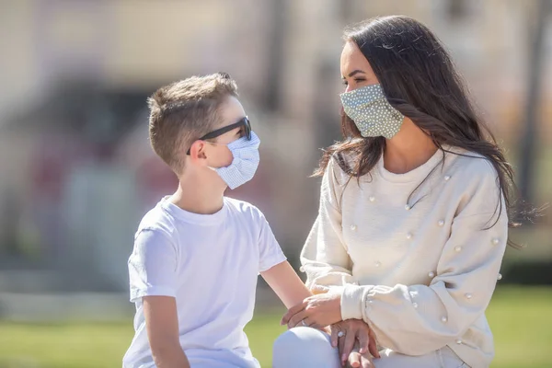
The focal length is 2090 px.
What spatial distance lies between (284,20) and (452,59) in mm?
31299

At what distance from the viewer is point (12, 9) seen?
44.2 m

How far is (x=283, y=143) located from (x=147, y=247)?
2913 cm

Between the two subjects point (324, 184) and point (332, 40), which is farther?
point (332, 40)

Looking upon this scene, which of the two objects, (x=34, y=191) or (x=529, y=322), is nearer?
(x=529, y=322)

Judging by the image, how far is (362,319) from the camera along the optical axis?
24.2ft

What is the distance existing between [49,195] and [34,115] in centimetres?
863

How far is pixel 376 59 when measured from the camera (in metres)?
7.60

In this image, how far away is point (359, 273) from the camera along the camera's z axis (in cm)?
787

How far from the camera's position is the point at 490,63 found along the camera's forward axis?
148 ft

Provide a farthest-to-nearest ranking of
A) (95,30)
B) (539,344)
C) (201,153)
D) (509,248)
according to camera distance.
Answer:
(95,30) → (509,248) → (539,344) → (201,153)

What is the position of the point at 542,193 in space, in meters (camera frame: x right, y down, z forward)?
(5.34, 0.19, 41.81)

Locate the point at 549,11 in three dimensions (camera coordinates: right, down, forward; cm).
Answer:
(457, -288, 3484)

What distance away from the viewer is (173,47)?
4578cm

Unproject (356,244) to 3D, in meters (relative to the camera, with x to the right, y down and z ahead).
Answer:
(0.30, 0.23, 7.85)

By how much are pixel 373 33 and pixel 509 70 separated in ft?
127

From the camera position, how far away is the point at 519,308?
2436cm

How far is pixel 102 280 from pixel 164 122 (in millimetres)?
21467

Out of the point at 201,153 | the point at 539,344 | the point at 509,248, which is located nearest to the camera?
the point at 201,153

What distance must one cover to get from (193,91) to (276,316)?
629 inches

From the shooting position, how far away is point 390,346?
7.34 m

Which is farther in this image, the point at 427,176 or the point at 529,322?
the point at 529,322

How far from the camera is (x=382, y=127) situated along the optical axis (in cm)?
766
